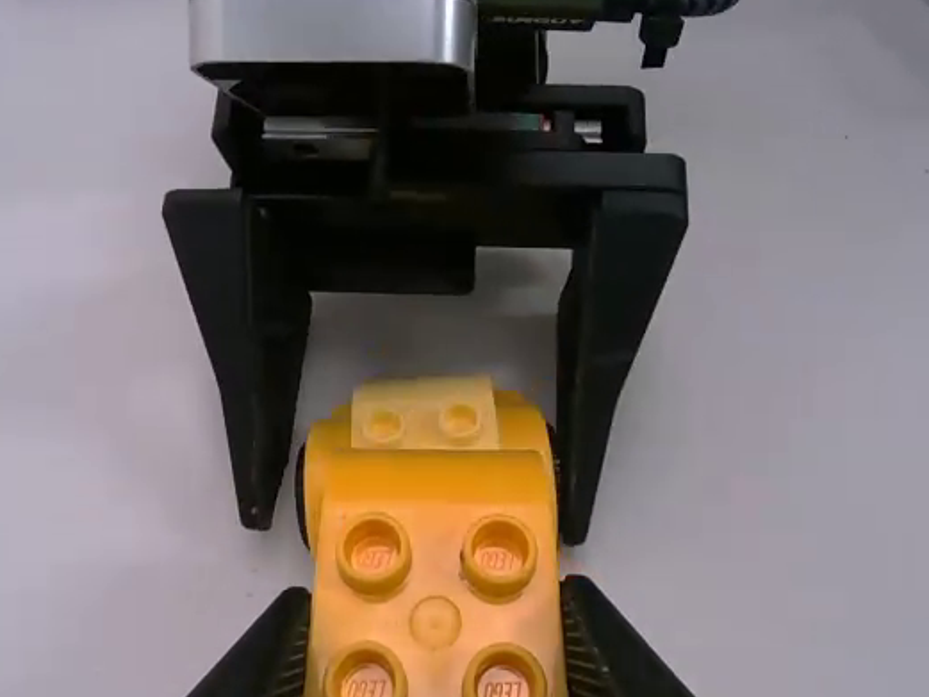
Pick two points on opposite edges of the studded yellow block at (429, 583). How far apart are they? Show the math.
Actual size ≈ 3.1 cm
Opposite edges: (316, 583), (557, 583)
Apparent size = 557 - 316 = 241 px
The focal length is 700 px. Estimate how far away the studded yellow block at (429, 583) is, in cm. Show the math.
Depth = focal length · actual size / apparent size = 700 · 3.1 / 241 = 9.0 cm
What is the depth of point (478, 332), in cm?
21.9
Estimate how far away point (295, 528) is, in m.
0.181
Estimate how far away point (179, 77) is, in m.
0.323
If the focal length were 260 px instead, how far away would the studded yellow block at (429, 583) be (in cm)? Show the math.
Depth = focal length · actual size / apparent size = 260 · 3.1 / 241 = 3.3 cm
